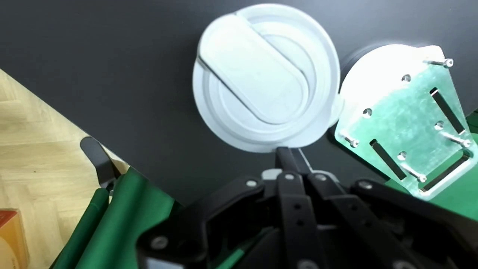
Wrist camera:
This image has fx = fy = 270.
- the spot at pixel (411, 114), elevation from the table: 2.0 cm
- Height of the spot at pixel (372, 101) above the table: 1.9 cm
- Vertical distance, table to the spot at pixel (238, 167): 0.0 cm
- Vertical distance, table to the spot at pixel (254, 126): 23.4 cm
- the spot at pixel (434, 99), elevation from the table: 1.9 cm
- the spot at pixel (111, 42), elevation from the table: 0.0 cm
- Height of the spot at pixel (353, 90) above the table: 1.7 cm
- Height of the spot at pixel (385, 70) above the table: 1.7 cm
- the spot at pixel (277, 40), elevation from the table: 23.5 cm
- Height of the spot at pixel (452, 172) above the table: 2.0 cm
